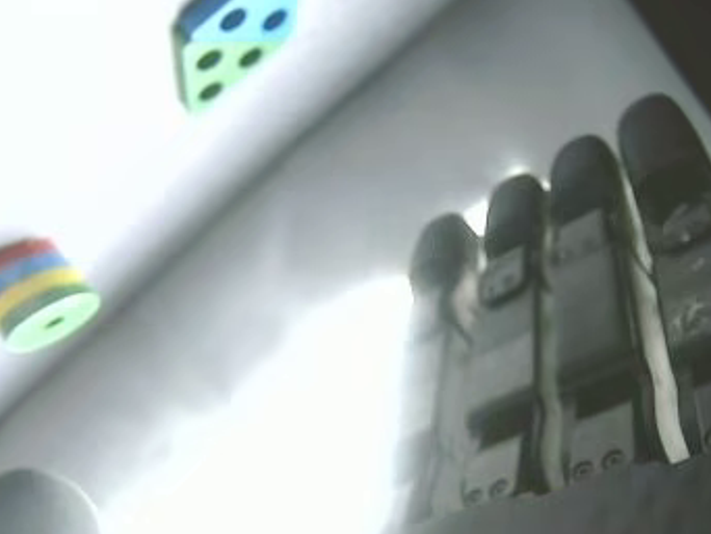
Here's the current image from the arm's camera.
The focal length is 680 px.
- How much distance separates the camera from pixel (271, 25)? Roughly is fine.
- 29 centimetres.
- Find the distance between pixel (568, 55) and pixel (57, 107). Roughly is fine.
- 26 centimetres.
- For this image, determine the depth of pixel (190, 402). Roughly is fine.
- 46 centimetres.
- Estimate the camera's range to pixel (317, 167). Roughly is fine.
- 43 centimetres.
